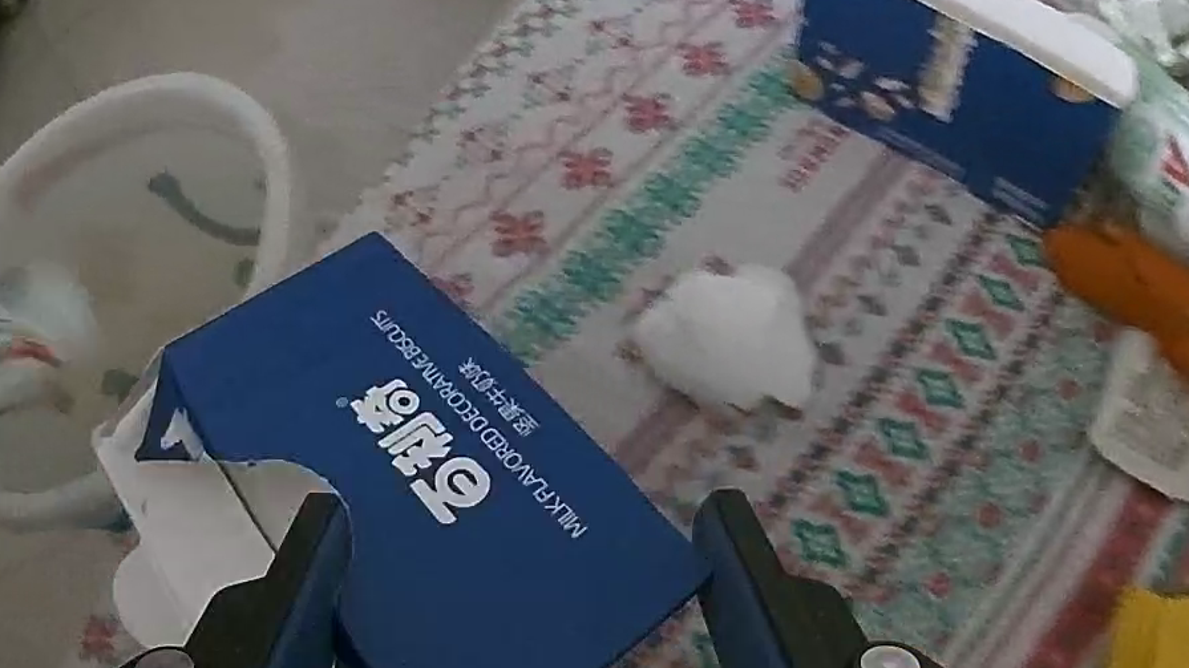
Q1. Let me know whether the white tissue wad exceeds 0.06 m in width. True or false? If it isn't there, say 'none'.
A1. false

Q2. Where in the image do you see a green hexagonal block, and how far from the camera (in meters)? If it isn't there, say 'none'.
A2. none

